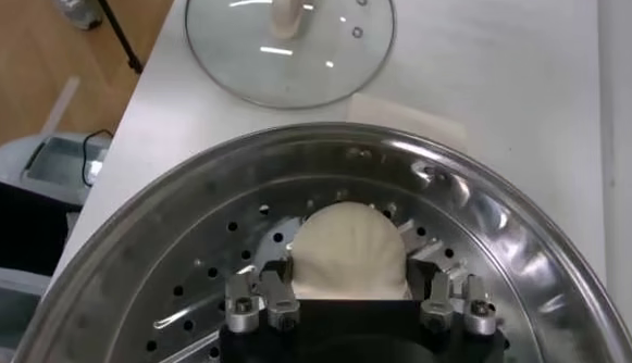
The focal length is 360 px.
Quick one: depth of the perforated floor at <503, 241>? 22.2 centimetres
From where the camera stands, is the white card at <404, 120> or the surface at <100, 119> closer? The white card at <404, 120>
Measure the straight-line distance from the pot at <198, 214> to the surface at <596, 100>. 52.0 centimetres
More than 60 centimetres between the camera and the pot at <198, 214>? Answer yes or no. No
